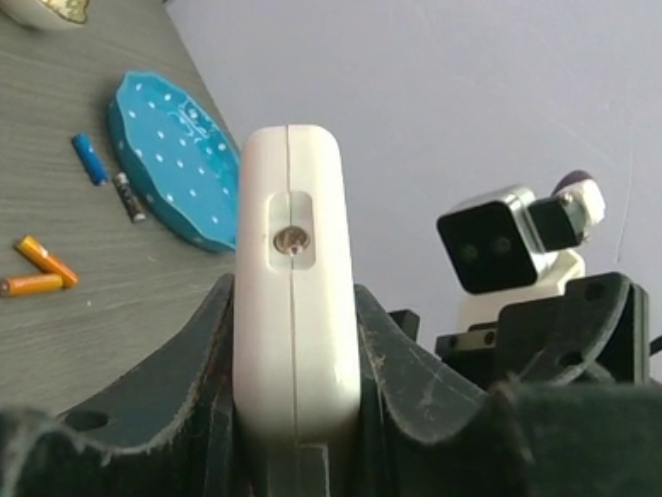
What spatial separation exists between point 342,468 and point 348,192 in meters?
0.71

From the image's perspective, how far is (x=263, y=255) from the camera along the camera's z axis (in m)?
0.10

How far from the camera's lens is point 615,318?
8.78 inches

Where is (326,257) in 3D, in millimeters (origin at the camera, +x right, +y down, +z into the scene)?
(-1, 1, 99)

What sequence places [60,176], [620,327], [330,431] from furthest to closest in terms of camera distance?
[60,176] > [620,327] > [330,431]

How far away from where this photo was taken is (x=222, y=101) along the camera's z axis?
2.805ft

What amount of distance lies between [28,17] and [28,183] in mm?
167

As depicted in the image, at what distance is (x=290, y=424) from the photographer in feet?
0.29

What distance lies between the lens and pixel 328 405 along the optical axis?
0.09 m

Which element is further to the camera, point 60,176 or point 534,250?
point 60,176

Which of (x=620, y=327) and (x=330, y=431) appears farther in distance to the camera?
(x=620, y=327)

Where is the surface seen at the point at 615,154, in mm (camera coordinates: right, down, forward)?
(301, -100, 713)

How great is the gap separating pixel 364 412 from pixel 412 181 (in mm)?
696

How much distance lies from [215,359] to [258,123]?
2.493 feet

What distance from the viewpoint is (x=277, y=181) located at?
0.10 m

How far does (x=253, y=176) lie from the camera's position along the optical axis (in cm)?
10.6

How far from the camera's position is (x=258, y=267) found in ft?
0.32

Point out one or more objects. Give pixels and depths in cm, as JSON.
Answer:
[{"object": "remote control", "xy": [297, 216], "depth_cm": 10.3}]
